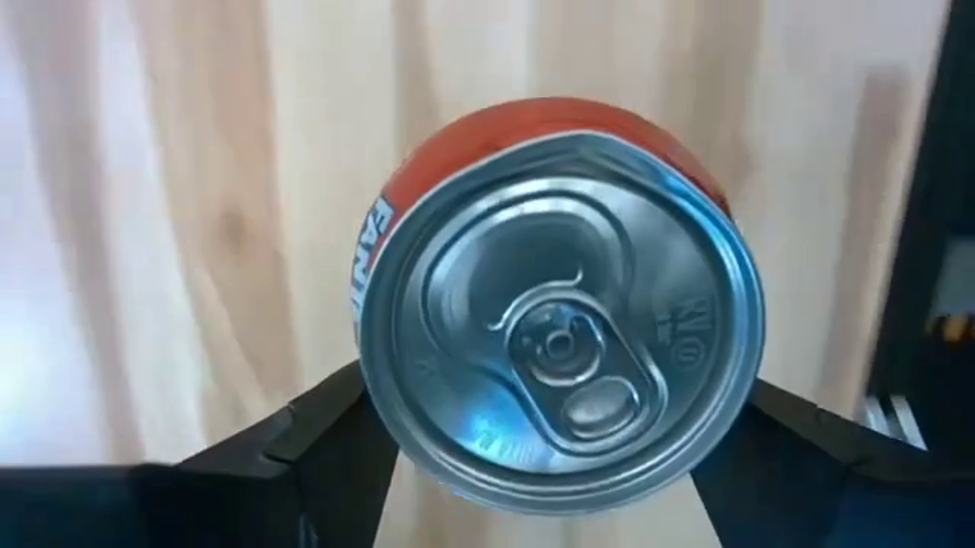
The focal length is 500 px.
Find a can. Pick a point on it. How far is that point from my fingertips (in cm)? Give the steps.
Where the fingertips would meet: pixel (537, 365), depth ≈ 11.0 cm
Can: pixel (559, 309), depth ≈ 7.0 cm
Ahead = object depth − fingertip depth = 7.0 − 11.0 = -4.0 cm
Right of the fingertips ≈ -0.1 cm
Down from the fingertips ≈ -1.5 cm
Straight-line distance = √(ahead² + right² + down²) = √((-4.0)² + (-0.1)² + (-1.5)²) = 4.3 cm
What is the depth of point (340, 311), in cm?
19.3
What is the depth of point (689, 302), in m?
0.07
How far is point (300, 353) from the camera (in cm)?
19.8
